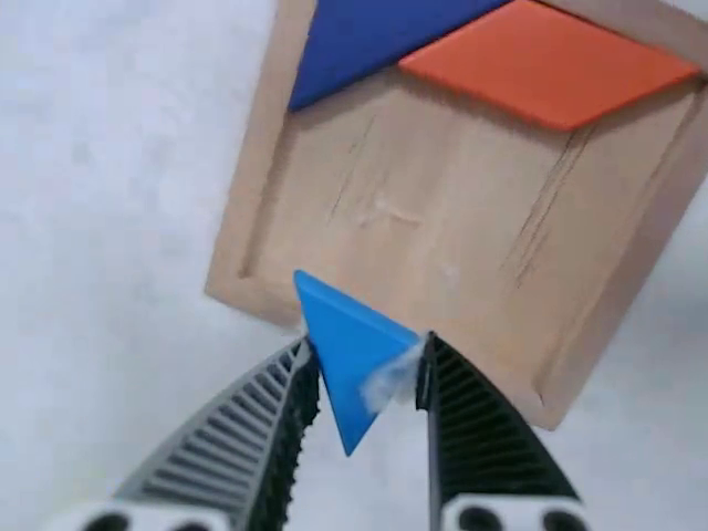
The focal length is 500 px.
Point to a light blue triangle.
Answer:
(341, 333)

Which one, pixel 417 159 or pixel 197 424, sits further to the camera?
pixel 417 159

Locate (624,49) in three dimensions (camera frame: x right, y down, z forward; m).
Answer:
(0.068, -0.051, 0.122)

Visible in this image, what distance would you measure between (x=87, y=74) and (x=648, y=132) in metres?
0.147

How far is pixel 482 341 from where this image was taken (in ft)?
0.514

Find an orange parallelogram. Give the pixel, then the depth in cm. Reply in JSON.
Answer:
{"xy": [553, 61], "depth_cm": 12.3}

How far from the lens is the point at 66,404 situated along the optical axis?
0.179 m

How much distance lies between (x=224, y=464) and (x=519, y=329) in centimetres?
10.1

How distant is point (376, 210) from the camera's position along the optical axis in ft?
0.470

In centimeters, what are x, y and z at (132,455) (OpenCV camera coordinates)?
(-7.7, 7.2, 18.6)

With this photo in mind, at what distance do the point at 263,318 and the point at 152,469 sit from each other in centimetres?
7.4

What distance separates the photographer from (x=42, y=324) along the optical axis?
16.6 cm

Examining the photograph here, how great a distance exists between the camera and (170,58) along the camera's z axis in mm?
128

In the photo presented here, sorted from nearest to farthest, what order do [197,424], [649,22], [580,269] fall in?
[197,424] < [649,22] < [580,269]

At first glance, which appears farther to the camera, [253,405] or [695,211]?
[695,211]

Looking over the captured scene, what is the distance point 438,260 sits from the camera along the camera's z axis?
0.148m

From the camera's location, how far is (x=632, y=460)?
17.3 cm

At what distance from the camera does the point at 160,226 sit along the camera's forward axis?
0.148m

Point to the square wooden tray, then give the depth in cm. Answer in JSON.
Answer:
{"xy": [263, 178], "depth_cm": 13.9}

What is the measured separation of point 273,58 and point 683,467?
0.188 meters
